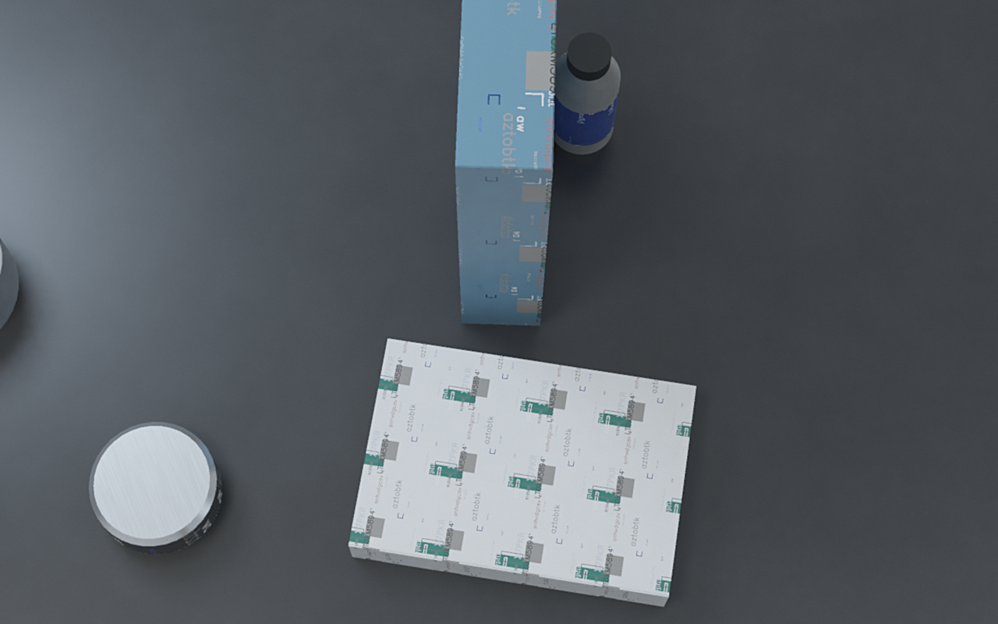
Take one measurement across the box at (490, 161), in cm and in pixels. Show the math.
True size: about 5.5 cm
Endpoints: (455, 160), (552, 163)
Size in the image = sqrt((552 - 455)^2 + (163 - 160)^2) = 97 px
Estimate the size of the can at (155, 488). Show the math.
True size: about 8.9 cm
Endpoints: (115, 436), (196, 540)
Size in the image = sqrt((196 - 115)^2 + (540 - 436)^2) = 132 px
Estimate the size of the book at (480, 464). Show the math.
True size: about 21.1 cm
Endpoints: (367, 446), (681, 496)
Size in the image = sqrt((681 - 367)^2 + (496 - 446)^2) = 318 px
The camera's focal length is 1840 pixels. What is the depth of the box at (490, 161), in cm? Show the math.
Distance from the camera = focal length * true size / size in the image = 1840 * 5.5 / 97 = 104.3 cm
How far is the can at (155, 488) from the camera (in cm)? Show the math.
Distance from the camera = focal length * true size / size in the image = 1840 * 8.9 / 132 = 124.1 cm
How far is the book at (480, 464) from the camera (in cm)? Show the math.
Distance from the camera = focal length * true size / size in the image = 1840 * 21.1 / 318 = 122.1 cm
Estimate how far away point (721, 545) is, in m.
1.248
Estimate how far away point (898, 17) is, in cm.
138.2
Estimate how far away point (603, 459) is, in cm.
123.1
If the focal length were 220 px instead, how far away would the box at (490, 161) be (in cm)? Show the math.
Distance from the camera = focal length * true size / size in the image = 220 * 5.5 / 97 = 12.5 cm
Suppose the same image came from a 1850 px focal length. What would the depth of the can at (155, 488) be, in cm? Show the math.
Distance from the camera = focal length * true size / size in the image = 1850 * 8.9 / 132 = 124.7 cm
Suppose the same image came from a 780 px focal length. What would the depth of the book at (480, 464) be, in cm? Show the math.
Distance from the camera = focal length * true size / size in the image = 780 * 21.1 / 318 = 51.8 cm
